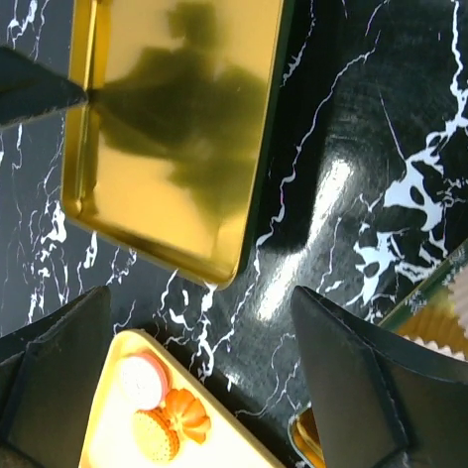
Question: What is the forward (approach-axis) distance from the jaw tips to the yellow tray located at x=168, y=141?
Answer: about 12.9 cm

Question: What is the separation between the fingertips and the orange cookie located at x=157, y=441?
Answer: about 22.5 cm

Question: If I wanted my jaws lined up with the yellow tray located at x=168, y=141, how far would I slide sideways?
Answer: 2.1 cm to the left

